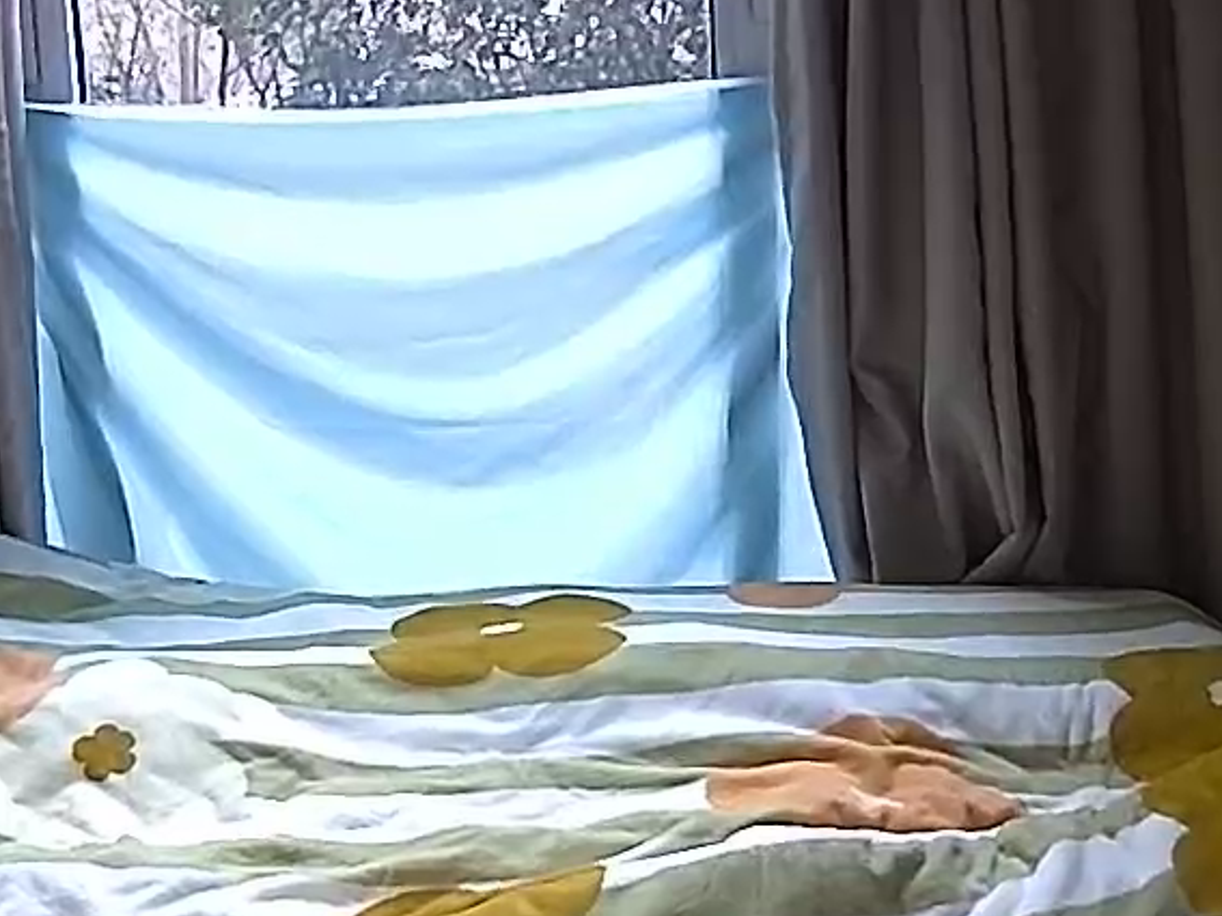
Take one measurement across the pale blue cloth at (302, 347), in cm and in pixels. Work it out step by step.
Real size ≈ 101.6 cm
Edge pixels: (41, 358), (781, 329)
Size in pixels = √((781 - 41)² + (358 - 329)²) = 741 px
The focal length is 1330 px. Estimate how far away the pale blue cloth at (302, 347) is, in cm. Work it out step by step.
Depth = focal length · real size / size in pixels = 1330 · 101.6 / 741 = 182.4 cm
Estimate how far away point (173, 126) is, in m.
1.63
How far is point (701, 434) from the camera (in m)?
1.78
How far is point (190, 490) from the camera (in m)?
1.75
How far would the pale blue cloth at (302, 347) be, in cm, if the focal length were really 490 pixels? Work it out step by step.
Depth = focal length · real size / size in pixels = 490 · 101.6 / 741 = 67.2 cm
